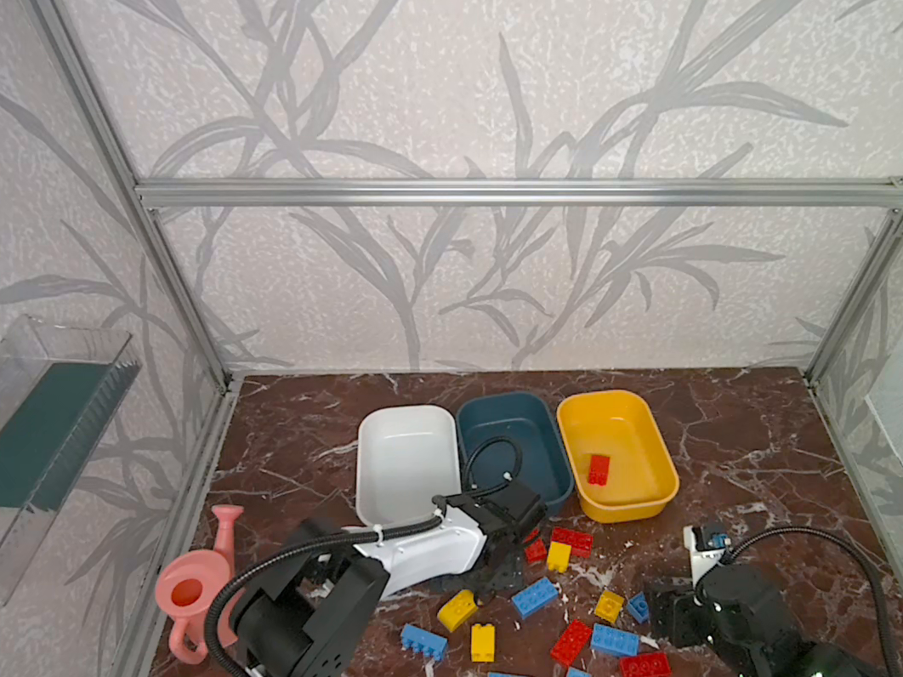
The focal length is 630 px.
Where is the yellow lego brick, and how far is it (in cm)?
(482, 639), 87.0 cm
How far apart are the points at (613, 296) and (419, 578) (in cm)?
72.6
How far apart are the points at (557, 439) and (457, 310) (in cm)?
31.5
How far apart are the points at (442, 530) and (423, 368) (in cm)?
66.7
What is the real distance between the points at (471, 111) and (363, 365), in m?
0.540
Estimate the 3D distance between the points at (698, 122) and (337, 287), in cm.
64.0
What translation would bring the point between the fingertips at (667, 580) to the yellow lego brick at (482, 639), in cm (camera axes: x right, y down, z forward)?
-24.6, 9.2, 4.2
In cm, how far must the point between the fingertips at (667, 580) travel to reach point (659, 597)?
10.0
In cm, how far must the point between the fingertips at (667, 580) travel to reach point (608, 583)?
14.0
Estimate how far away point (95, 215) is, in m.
0.901
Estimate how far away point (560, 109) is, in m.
0.892
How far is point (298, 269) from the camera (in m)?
1.087
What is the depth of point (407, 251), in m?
1.067
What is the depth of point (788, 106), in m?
0.888
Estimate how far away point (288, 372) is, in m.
1.242
